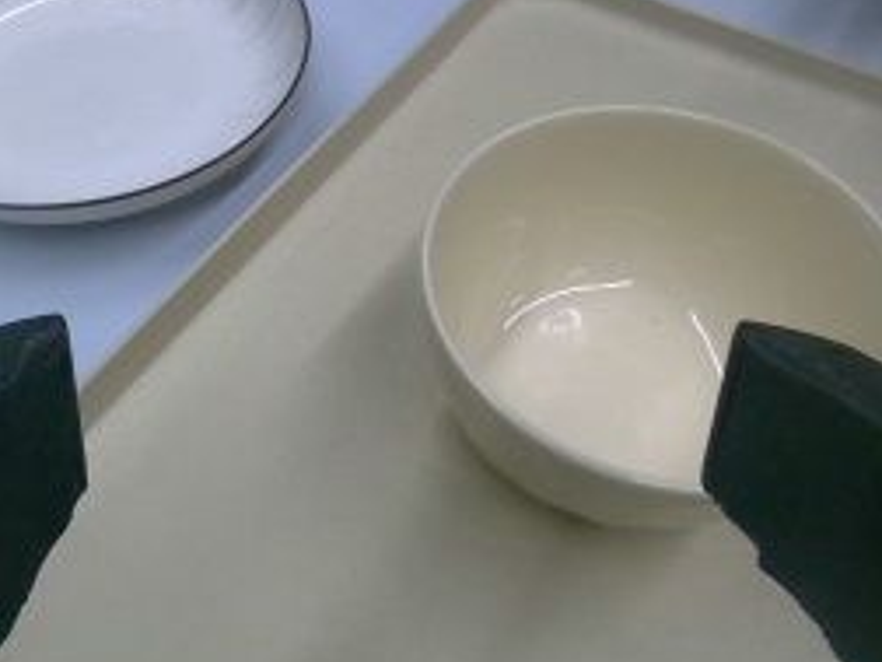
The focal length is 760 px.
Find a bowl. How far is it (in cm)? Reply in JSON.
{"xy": [635, 225], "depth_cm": 23.8}
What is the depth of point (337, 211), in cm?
28.2
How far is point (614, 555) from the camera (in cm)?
21.6
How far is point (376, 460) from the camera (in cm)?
23.1
